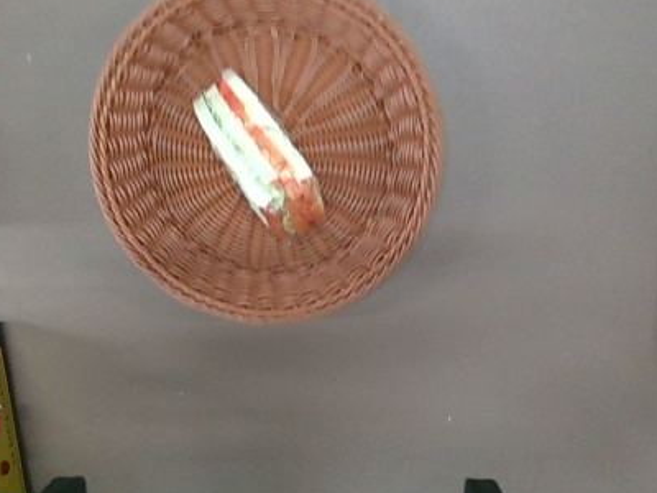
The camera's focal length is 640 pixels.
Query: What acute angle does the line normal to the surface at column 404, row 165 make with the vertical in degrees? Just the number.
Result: 53
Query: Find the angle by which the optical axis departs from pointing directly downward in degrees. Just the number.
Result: 12
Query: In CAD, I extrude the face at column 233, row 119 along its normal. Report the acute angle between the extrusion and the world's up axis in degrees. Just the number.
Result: 47
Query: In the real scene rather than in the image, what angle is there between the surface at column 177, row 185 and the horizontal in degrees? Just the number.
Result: 3
